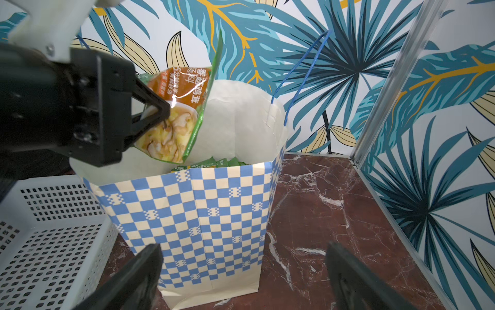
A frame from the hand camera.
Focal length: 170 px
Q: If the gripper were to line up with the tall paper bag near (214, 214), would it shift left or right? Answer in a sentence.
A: The tall paper bag near (214, 214) is positioned to the gripper's left.
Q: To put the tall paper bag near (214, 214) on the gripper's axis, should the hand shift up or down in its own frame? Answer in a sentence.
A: In the tool frame, pointing straight at the tall paper bag near (214, 214) requires the gripper to move down.
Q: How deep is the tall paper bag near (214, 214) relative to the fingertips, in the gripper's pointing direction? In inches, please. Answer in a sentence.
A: The axial distance from the jaws to the tall paper bag near (214, 214) is 3.0in.
